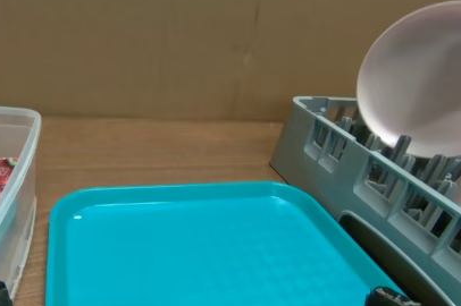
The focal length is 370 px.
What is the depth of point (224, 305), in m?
0.309
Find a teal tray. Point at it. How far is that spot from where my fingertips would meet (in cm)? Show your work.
Where the fingertips would meet: pixel (185, 301), depth ≈ 9.5 cm
Teal tray: pixel (212, 279), depth ≈ 33.3 cm
Ahead = object depth − fingertip depth = 33.3 − 9.5 = 23.8 cm
Right of the fingertips ≈ 2.2 cm
Down from the fingertips ≈ 6.4 cm
Total distance = √(ahead² + right² + down²) = √(23.8² + 2.2² + 6.4²) = 24.7 cm
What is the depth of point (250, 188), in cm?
45.8
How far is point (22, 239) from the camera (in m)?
0.298
